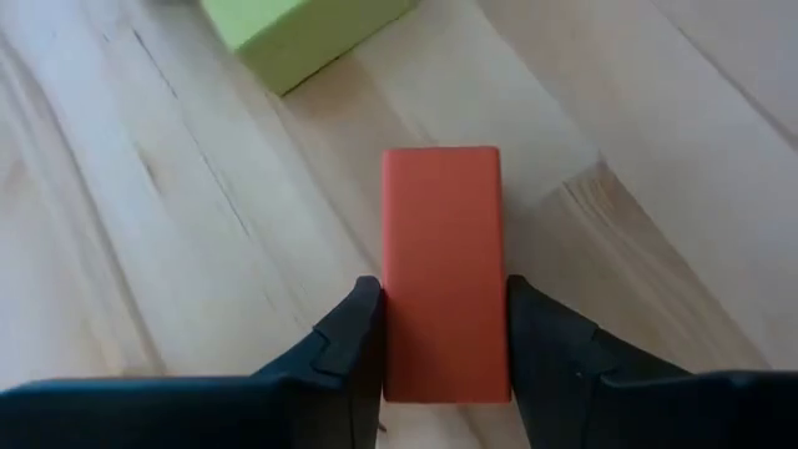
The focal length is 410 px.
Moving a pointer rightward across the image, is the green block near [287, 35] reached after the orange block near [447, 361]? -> no
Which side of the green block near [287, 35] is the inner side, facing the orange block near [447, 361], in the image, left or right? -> right
